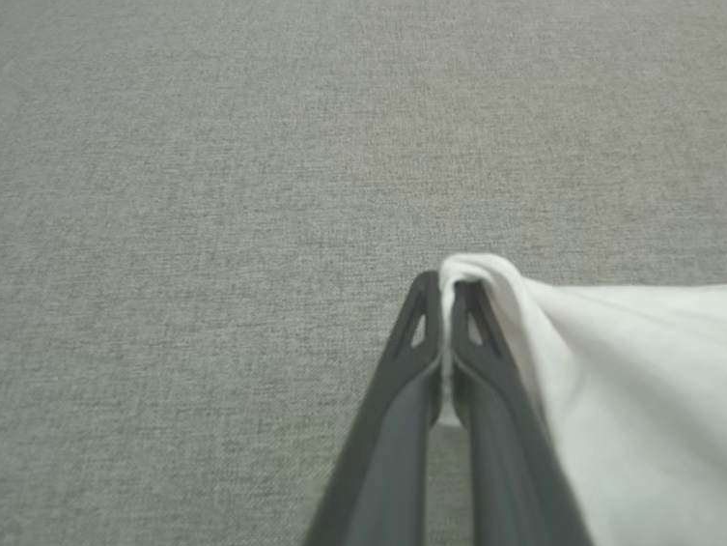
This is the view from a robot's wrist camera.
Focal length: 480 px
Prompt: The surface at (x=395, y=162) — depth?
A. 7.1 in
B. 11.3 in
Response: A

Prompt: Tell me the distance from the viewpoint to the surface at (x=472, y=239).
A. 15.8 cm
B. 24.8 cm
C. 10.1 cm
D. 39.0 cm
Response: A

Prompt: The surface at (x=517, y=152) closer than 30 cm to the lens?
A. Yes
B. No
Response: A

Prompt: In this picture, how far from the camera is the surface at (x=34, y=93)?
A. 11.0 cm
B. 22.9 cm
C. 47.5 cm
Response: B

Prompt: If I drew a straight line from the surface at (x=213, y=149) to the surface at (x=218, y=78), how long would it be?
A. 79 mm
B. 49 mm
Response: B

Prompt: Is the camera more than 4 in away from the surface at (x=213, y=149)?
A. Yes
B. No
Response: A

